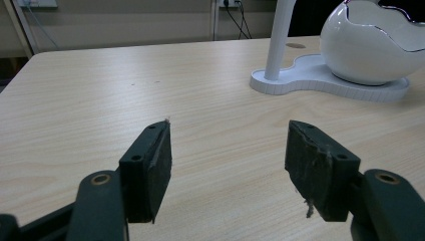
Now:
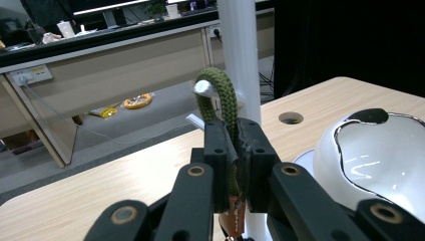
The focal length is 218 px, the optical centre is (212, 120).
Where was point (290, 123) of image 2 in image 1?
[295, 47]
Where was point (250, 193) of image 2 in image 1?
on the gripper
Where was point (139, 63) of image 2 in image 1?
[146, 15]
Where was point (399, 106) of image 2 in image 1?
hidden
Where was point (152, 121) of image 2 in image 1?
hidden
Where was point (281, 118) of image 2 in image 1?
[287, 45]
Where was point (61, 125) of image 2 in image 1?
hidden
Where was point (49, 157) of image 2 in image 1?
hidden
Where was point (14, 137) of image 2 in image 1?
[1, 66]
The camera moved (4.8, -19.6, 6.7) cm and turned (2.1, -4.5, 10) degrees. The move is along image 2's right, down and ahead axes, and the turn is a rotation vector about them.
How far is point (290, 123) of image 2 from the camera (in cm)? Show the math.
In image 1: (295, 47)
Lens distortion: small
Without the rotation = (295, 47) rotated by (-2.1, 4.5, -10) degrees = (300, 39)
Shift in y = 39 - 123 = -84 px
Pixels from centre = 39 - 120 = -81 px
Depth = (focal length * move down - pixels from centre * move ahead) / shift = (218 * (-19.6) - (-81) * 6.7) / (-84) = (-4272.8 - (-542.7)) / (-84) = -3730.1 / (-84) = 44.4 cm
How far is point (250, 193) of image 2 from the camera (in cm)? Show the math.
In image 1: it moves with the camera, so can't triangulate
Estimated depth ≈ 8.4 cm
